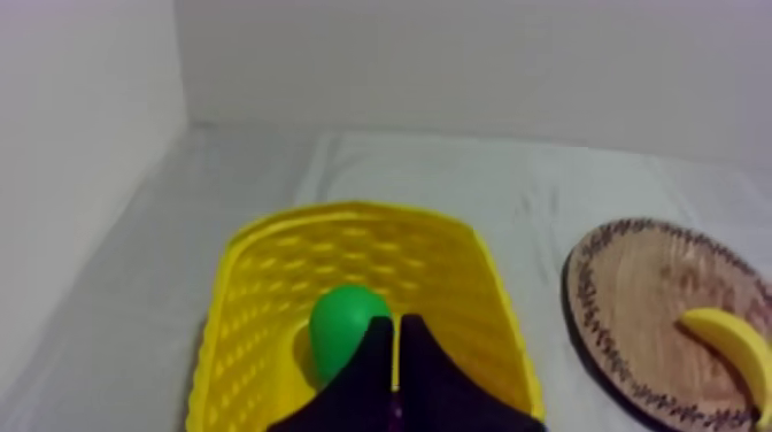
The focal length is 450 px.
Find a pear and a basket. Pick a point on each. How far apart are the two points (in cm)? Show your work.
Pear: at (342, 329), depth: about 30.3 cm
Basket: at (259, 247), depth: about 31.7 cm
Difference across the image: about 8.4 cm
Depth difference = 31.7 - 30.3 = 1.4 cm
Total distance = sqrt(difference across the image^2 + depth difference^2) = sqrt(8.4^2 + 1.4^2) = 8.5 cm
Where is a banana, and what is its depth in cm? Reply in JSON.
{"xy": [735, 346], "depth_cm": 31.8}
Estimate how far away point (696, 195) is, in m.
0.566
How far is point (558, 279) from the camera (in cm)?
42.6
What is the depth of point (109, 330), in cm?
35.8
